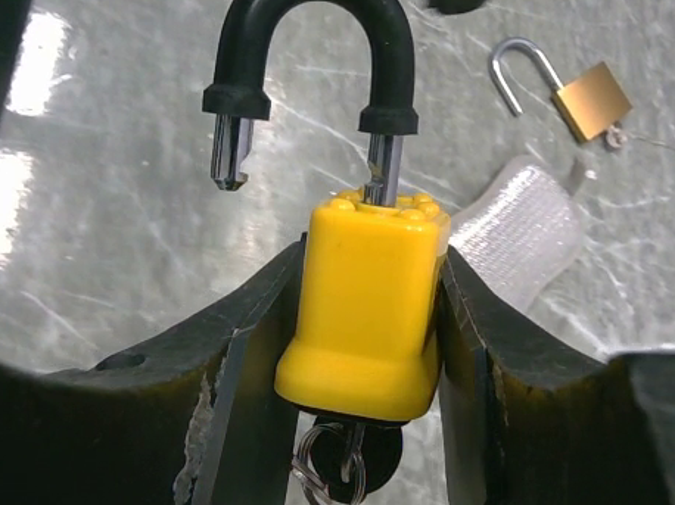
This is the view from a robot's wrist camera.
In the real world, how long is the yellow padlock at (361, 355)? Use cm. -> 3.5
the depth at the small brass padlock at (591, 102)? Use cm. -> 50.0
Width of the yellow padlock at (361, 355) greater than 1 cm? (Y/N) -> Y
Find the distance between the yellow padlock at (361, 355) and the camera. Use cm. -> 9.7
